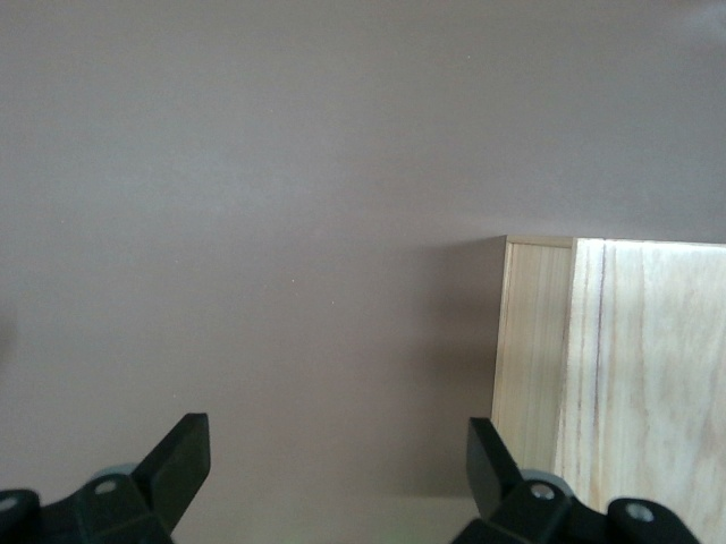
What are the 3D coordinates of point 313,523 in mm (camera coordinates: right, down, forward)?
(-82, 382, 677)

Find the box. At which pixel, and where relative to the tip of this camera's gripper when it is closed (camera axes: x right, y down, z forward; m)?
(618,374), offset (0.267, 0.037, 0.280)

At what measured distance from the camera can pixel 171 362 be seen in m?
0.647

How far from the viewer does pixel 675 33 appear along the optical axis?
619 mm

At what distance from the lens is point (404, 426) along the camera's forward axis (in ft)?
2.182

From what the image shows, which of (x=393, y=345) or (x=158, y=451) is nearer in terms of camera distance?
(x=158, y=451)

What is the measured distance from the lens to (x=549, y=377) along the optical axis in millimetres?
477

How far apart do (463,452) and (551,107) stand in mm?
528

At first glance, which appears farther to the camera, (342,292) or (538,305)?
(342,292)

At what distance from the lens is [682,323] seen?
17.32 inches

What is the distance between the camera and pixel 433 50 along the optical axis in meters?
0.612

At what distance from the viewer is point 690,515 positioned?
462mm

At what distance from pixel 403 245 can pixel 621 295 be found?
29.2 cm

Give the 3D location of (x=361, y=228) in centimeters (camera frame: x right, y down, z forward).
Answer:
(-0.8, -7.0, 63.4)

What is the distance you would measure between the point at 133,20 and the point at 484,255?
0.591 m

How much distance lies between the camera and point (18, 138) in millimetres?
612

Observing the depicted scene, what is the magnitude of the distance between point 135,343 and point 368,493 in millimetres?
417

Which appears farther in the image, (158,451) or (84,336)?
(84,336)
